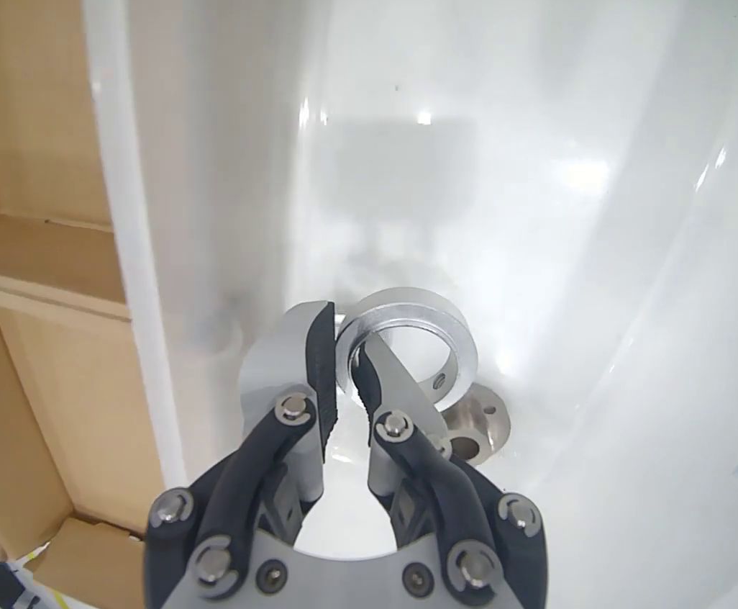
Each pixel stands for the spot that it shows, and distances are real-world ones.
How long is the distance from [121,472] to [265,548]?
302mm

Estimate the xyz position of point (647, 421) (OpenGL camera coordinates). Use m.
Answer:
(0.151, -0.063, -0.185)

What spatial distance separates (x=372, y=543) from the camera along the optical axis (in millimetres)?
260

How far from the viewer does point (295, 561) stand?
56 mm

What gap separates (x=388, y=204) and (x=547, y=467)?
7.11 inches

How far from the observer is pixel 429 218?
0.16m

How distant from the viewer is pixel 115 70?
0.222 ft

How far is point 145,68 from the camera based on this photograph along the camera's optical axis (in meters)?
0.07

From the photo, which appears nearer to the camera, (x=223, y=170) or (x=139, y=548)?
(x=223, y=170)

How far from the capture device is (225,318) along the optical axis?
0.432 feet

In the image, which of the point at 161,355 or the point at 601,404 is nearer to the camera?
the point at 161,355

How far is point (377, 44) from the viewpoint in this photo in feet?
0.45

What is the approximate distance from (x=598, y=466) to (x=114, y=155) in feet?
0.86

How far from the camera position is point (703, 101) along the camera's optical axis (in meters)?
0.13

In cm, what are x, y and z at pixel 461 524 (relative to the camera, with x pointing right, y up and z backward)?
(1.8, -4.3, -6.4)

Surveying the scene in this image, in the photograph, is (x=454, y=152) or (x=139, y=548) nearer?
(x=454, y=152)

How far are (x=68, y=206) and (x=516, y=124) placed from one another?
22.7cm
